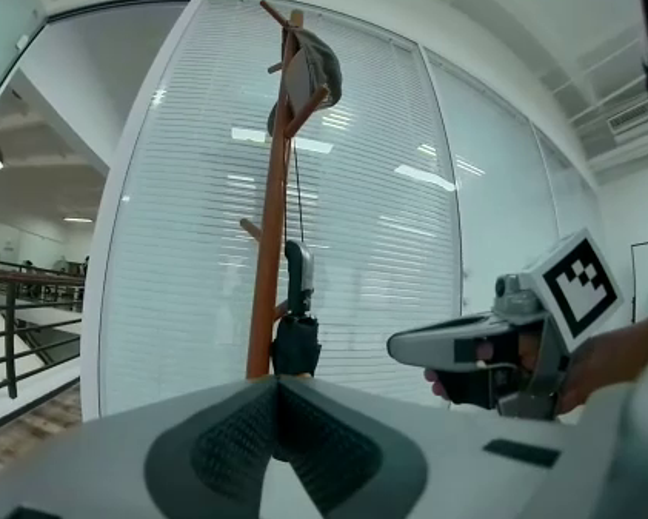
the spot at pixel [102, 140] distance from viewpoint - 134.8 cm
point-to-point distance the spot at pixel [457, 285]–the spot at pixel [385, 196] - 39.5 cm
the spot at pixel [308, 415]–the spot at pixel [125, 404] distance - 63.2 cm
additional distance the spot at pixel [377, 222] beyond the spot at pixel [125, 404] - 30.7 cm
